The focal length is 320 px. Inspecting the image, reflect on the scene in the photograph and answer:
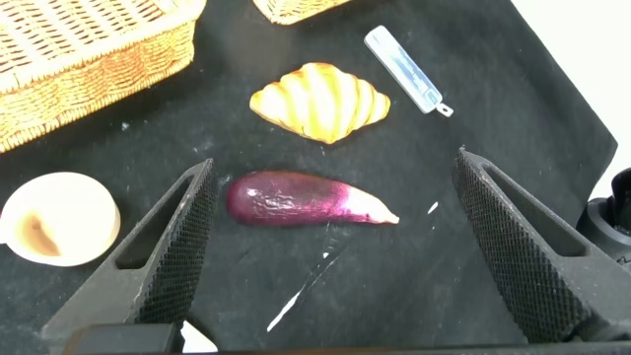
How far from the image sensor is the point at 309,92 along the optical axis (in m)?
0.29

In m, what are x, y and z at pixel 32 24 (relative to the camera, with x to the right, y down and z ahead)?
(-0.213, -0.117, 0.242)

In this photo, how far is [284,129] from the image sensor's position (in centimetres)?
31.5

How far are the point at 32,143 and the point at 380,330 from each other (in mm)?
316

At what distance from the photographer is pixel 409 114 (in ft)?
1.30

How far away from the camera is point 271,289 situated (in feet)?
0.86

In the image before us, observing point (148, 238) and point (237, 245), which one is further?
point (237, 245)

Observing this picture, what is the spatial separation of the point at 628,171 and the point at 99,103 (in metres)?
0.64

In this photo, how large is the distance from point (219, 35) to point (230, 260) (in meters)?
0.22

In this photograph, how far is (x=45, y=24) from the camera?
246 millimetres

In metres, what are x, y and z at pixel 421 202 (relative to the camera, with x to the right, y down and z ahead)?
(0.127, 0.030, 0.359)

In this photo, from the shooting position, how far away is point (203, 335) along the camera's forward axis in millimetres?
232

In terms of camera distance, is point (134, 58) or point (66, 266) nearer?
point (66, 266)

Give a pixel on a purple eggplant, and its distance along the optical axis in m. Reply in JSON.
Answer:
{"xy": [307, 200], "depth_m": 0.264}

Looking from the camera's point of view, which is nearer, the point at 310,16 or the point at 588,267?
the point at 588,267

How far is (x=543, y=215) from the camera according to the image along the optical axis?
3.62 inches

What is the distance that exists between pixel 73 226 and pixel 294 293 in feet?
0.56

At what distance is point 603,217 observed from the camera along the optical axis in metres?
0.47
